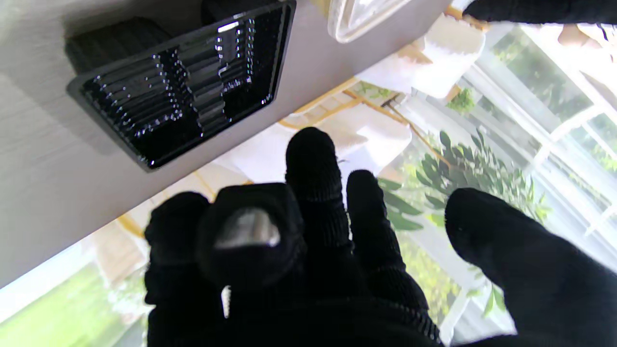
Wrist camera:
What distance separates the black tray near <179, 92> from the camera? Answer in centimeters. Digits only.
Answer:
22.1
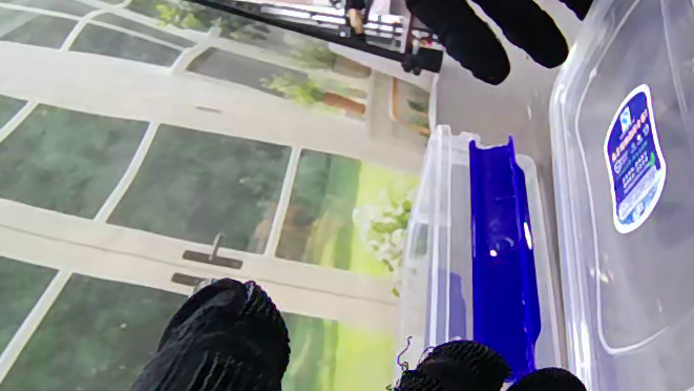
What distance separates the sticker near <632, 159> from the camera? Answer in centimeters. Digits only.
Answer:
21.0
